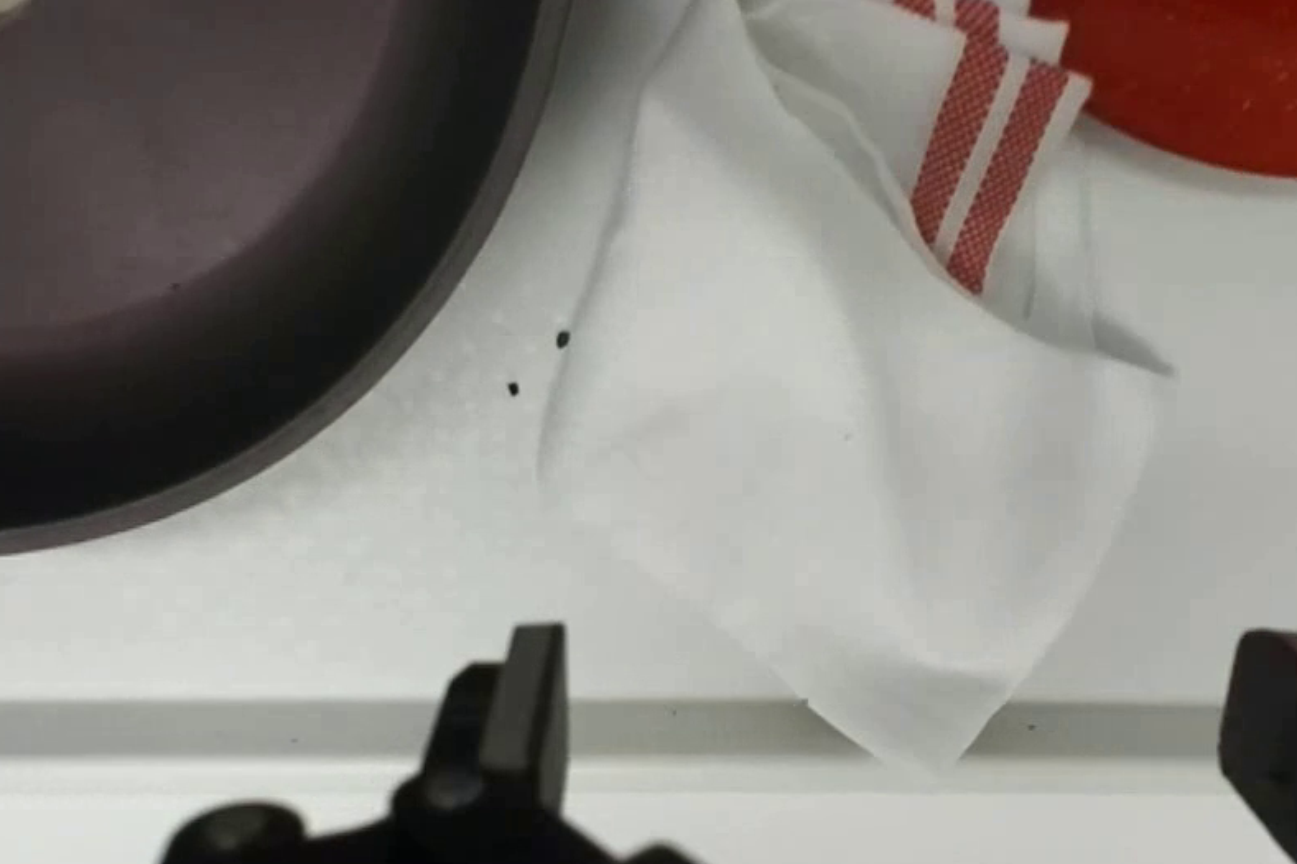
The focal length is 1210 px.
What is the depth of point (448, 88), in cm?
28.4
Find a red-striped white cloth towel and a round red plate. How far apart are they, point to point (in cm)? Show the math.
Red-striped white cloth towel: pixel (871, 173), depth ≈ 29.0 cm
Round red plate: pixel (1296, 58), depth ≈ 29.3 cm
Gap across the image ≈ 10.7 cm
Depth gap = 29.3 - 29.0 = 0.3 cm
Straight-line distance = sqrt(gap across the image^2 + depth gap^2) = sqrt(10.7^2 + 0.3^2) = 10.7 cm
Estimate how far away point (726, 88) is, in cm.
28.3
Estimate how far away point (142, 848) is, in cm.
38.6
